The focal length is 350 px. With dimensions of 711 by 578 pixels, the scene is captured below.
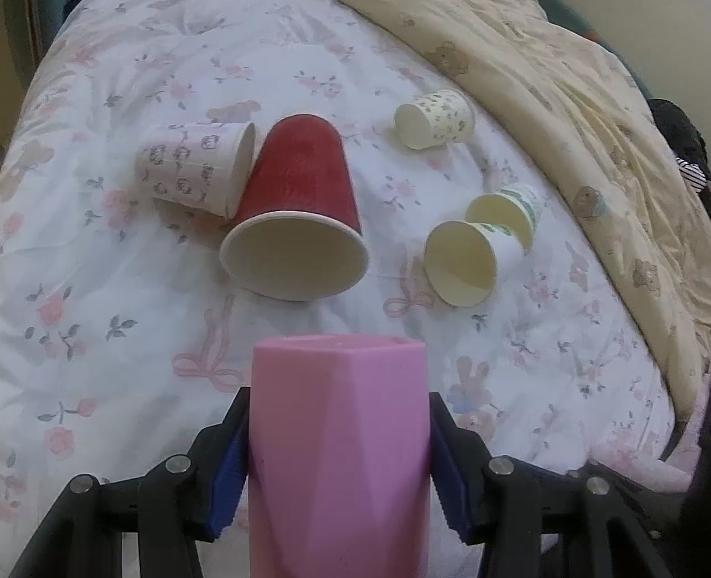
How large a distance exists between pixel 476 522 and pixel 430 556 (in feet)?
0.638

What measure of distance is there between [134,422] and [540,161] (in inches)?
21.45

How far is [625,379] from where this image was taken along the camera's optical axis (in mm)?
348

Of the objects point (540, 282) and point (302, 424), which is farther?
point (540, 282)

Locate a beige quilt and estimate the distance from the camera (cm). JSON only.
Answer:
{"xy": [561, 89], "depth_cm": 52.8}

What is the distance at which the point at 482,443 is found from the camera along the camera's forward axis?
0.280ft

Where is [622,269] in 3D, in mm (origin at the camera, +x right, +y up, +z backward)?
(398, 36, -402)

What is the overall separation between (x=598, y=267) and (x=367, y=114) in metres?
0.378

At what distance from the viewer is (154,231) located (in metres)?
0.213

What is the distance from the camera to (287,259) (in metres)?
0.199

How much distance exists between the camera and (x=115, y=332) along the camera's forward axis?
178mm

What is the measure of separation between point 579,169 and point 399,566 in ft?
1.660

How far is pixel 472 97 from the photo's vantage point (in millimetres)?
441

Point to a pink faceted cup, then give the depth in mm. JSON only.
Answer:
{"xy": [336, 478], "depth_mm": 74}

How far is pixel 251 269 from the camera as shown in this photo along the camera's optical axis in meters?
0.204

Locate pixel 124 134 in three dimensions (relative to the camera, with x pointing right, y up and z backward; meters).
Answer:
(-0.190, 0.134, -0.221)

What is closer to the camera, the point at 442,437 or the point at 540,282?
the point at 442,437

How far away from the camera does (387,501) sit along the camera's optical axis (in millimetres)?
76
